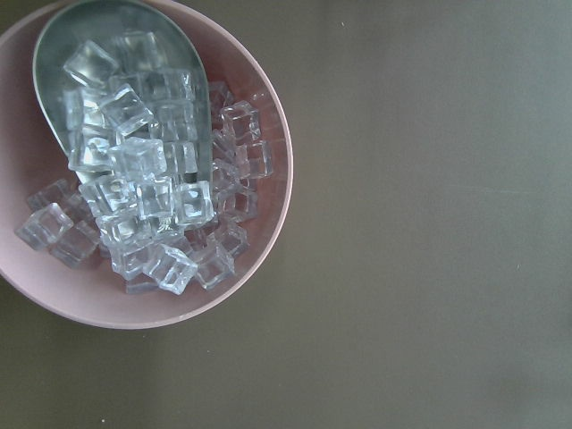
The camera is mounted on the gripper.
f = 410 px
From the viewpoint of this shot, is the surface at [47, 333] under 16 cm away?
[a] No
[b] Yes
a
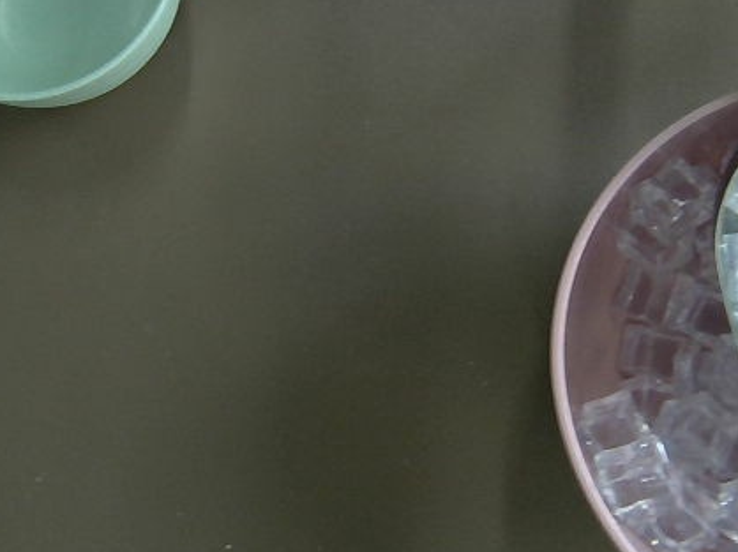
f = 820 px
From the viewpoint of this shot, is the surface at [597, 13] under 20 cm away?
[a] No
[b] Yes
a
